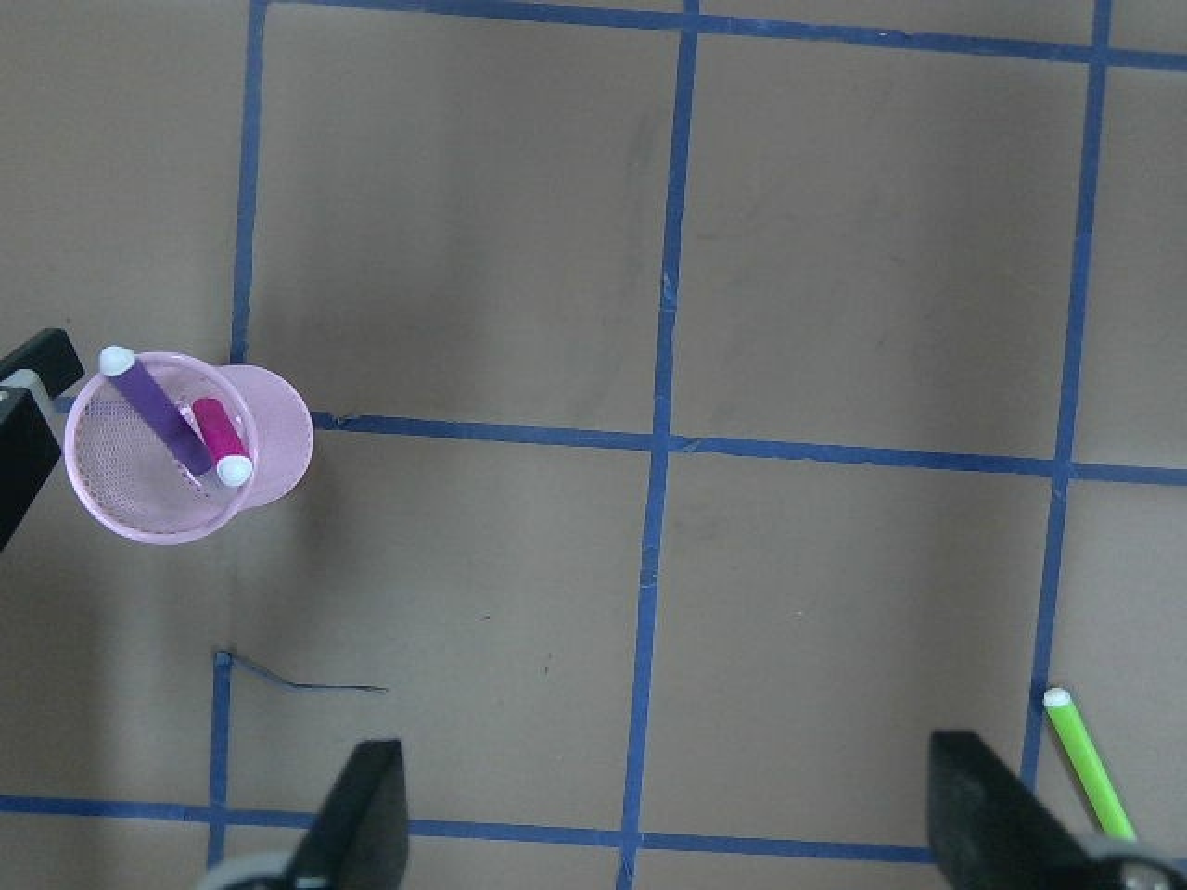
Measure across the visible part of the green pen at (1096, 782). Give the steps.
Actual size ≈ 10.2 cm
Edges: (1051, 688), (1123, 838)
Apparent size = sqrt((1123 - 1051)^2 + (838 - 688)^2) = 166 px
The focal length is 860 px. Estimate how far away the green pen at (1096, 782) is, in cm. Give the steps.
Depth = focal length * actual size / apparent size = 860 * 10.2 / 166 = 52.8 cm
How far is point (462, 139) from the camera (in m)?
0.490
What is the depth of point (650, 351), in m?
0.500
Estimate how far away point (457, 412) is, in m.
0.500
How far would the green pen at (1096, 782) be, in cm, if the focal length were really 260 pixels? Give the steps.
Depth = focal length * actual size / apparent size = 260 * 10.2 / 166 = 16.0 cm
